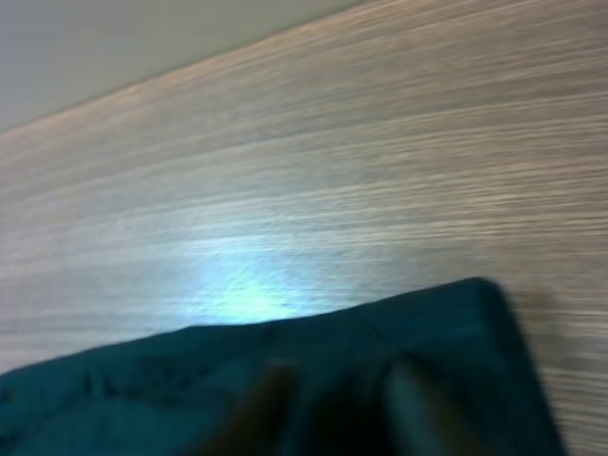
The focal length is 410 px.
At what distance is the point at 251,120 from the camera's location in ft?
1.01

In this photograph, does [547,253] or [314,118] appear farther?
[314,118]

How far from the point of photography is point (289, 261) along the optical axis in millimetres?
252

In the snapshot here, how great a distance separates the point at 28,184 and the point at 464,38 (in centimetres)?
44.6

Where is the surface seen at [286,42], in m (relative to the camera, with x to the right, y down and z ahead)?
(-0.013, -0.142, 0.316)

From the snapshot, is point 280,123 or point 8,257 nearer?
point 280,123

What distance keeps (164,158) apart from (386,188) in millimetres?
202

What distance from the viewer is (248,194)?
0.939 ft

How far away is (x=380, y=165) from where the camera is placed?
239 mm

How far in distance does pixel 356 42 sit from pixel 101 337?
0.924 feet

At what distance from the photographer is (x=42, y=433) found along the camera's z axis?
310mm

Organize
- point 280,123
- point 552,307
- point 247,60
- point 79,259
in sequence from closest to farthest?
1. point 552,307
2. point 280,123
3. point 247,60
4. point 79,259

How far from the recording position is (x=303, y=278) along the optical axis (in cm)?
24.3

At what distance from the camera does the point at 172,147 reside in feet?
1.14

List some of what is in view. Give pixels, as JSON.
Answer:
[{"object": "dark cloth", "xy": [253, 367]}]

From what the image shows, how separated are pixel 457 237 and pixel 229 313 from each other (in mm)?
146

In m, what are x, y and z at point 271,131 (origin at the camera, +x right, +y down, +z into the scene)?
(-0.022, -0.069, 0.294)

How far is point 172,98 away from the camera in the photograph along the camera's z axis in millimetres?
369
